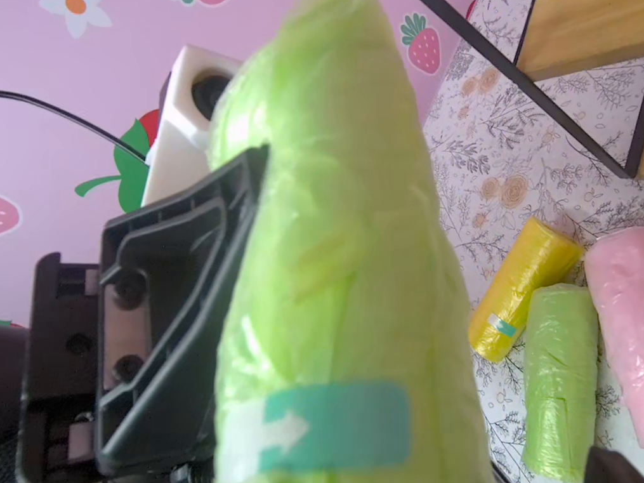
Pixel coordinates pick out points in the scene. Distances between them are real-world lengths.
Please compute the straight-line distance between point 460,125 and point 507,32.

roughly 5.2 inches

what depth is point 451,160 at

roughly 22.6 inches

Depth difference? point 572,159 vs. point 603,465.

roughly 12.4 inches

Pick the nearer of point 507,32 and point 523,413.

point 523,413

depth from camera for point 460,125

roughly 22.6 inches

